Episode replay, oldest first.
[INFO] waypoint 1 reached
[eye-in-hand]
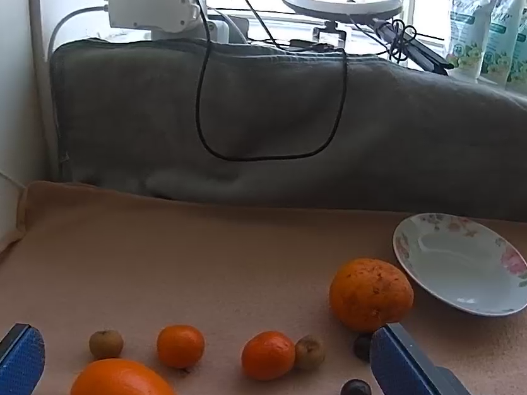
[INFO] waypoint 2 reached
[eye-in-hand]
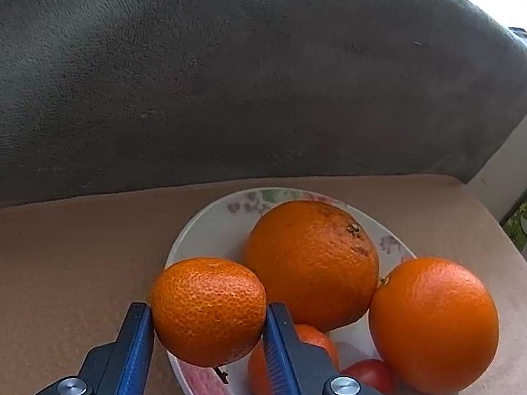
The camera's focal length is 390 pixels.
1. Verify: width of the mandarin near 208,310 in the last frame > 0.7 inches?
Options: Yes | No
Yes
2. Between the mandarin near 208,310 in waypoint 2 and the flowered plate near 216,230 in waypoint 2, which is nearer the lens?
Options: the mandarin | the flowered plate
the mandarin
